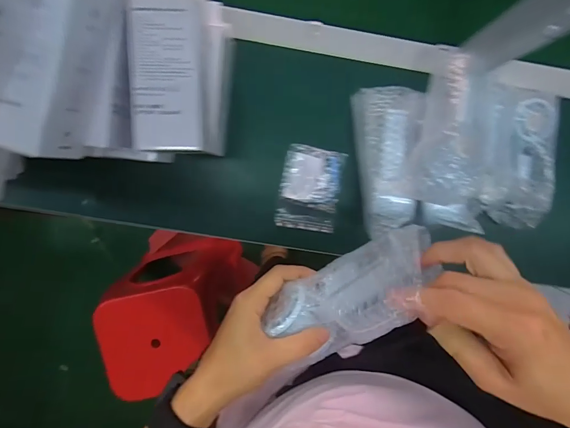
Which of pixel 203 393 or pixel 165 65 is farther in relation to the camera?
pixel 165 65

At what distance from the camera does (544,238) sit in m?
0.83

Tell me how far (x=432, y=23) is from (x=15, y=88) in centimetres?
55.3

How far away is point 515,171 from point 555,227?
1.554 feet

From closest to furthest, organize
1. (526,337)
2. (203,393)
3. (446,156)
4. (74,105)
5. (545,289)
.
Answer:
1. (526,337)
2. (203,393)
3. (74,105)
4. (446,156)
5. (545,289)

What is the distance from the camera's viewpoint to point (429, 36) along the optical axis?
545 millimetres

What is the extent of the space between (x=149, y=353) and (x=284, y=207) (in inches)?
23.63

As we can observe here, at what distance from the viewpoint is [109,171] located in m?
0.53

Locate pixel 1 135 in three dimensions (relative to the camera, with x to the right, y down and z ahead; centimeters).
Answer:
(-24.8, -6.9, 31.7)

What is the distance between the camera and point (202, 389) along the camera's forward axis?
0.996ft

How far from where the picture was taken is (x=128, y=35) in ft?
1.23

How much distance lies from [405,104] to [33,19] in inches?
16.54

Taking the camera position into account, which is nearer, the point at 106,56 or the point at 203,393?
the point at 203,393

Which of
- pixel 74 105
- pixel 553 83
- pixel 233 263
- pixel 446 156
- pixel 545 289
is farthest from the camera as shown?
pixel 233 263

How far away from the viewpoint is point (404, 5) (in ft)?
1.82

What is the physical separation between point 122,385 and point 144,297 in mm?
217

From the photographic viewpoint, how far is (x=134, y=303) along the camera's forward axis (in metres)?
0.86

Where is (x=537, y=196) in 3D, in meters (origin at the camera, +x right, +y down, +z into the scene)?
(0.348, -0.024, 0.458)

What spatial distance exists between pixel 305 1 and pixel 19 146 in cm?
50.3

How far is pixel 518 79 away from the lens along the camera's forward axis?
86.3cm

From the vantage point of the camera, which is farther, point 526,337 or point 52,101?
point 52,101

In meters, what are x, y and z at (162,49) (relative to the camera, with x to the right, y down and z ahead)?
(-0.129, -0.174, 0.372)

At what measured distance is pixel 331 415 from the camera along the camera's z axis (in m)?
0.27
